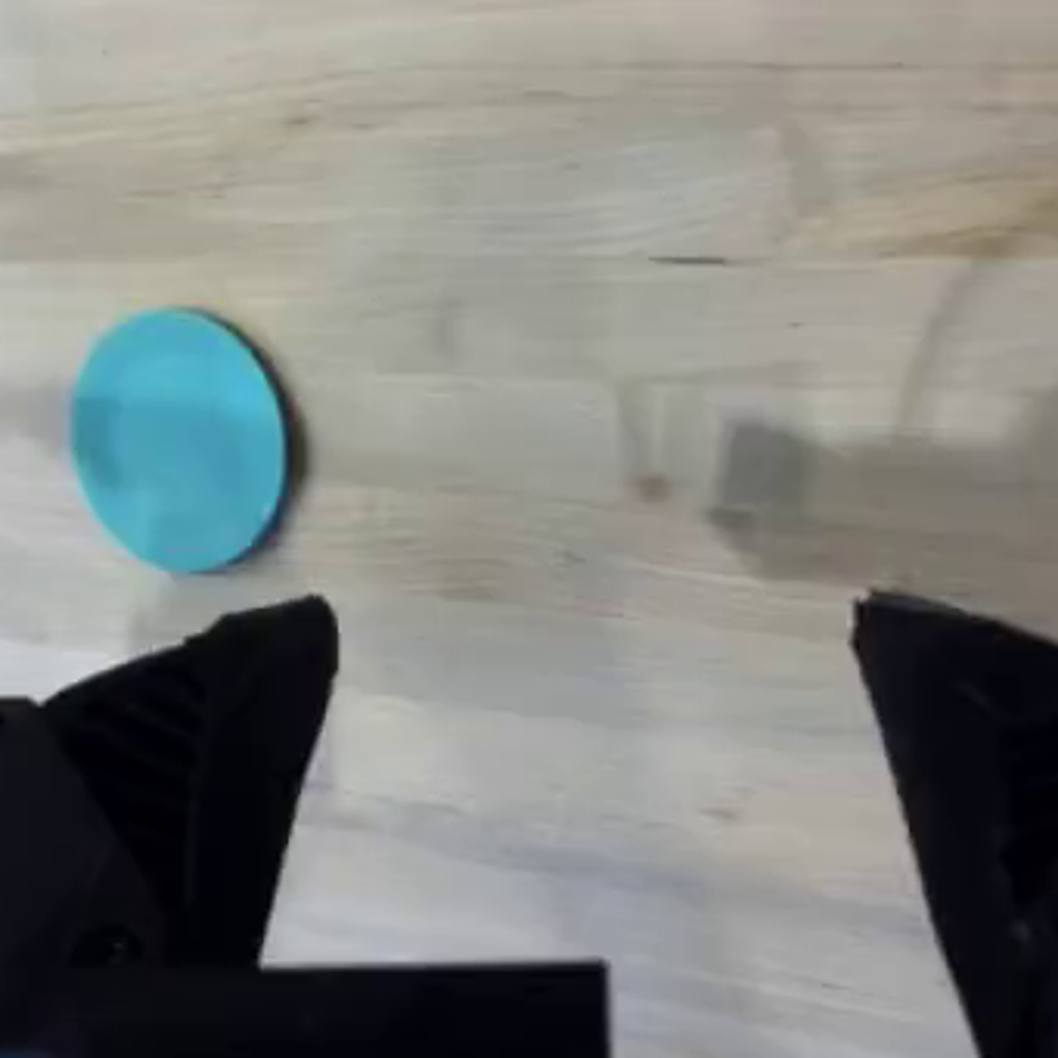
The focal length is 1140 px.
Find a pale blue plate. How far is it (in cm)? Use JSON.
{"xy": [178, 414], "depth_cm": 49.7}
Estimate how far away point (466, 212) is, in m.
0.44
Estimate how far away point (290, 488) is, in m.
0.49
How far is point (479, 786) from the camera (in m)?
0.48
